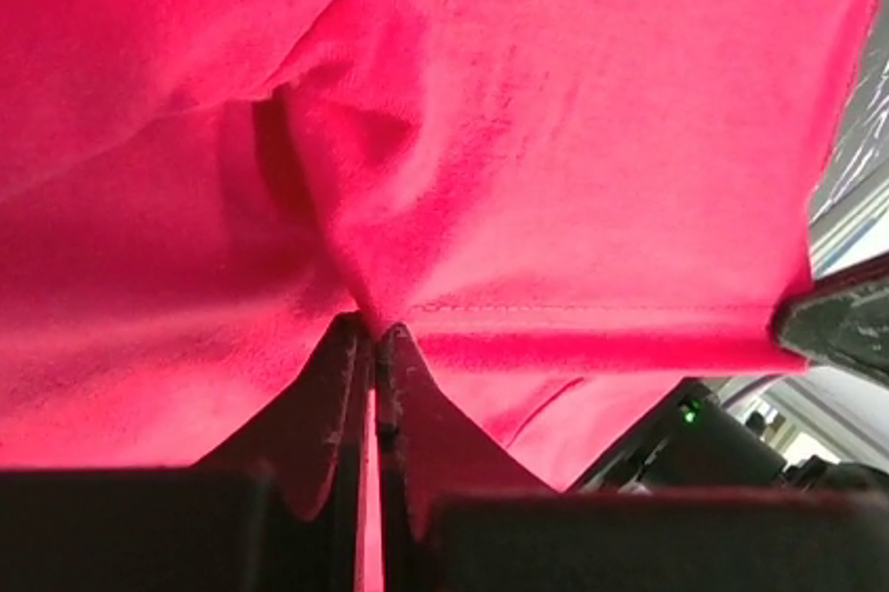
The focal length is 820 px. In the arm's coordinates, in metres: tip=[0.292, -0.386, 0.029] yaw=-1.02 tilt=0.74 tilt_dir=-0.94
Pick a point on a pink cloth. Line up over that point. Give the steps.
Pink cloth: at (150, 41)
Where the gripper would land: (346, 303)
Offset right in the image ~ -0.026 m
Offset up in the image ~ 0.070 m
Image right, in the arm's axes = (cos(yaw), sin(yaw)) = (cos(-1.02), sin(-1.02)) = (0.523, -0.852)
Image up, in the arm's axes = (-sin(yaw), cos(yaw)) = (0.852, 0.523)
Move = offset right * image right + offset up * image up = -0.026 * (0.523, -0.852) + 0.070 * (0.852, 0.523) = (0.046, 0.059) m
Target = tip + move = (0.292, -0.386) + (0.046, 0.059) = (0.338, -0.327) m
Length of the move = sqrt(0.046**2 + 0.059**2) = 0.075 m
Lined up to begin with (within 0.02 m)? 0.075 >= 0.02, so no
